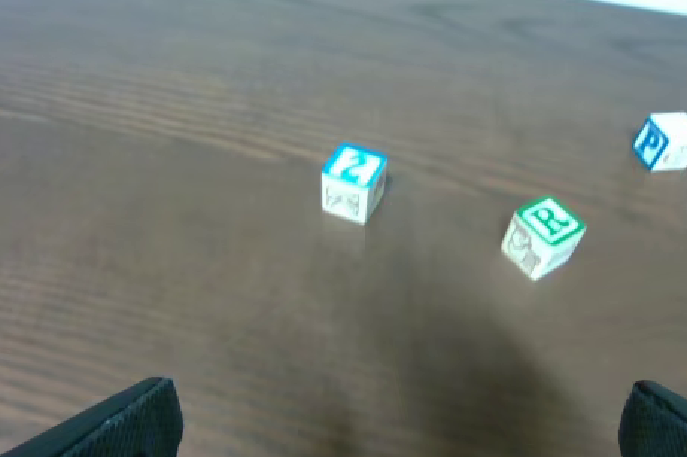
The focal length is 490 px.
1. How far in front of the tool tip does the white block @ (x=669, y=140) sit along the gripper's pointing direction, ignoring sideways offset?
9.8 inches.
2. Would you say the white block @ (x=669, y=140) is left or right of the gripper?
Right.
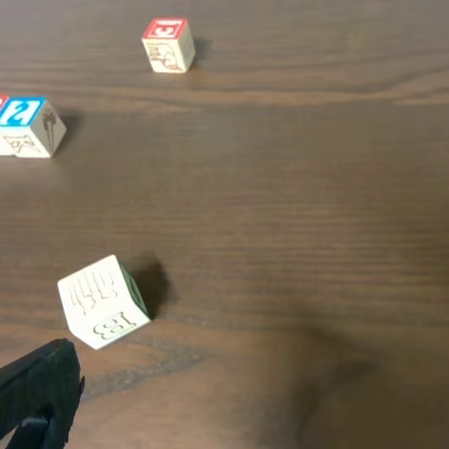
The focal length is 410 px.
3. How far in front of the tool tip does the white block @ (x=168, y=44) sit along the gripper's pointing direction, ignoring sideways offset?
10.5 inches.
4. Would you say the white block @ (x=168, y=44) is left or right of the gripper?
Left.
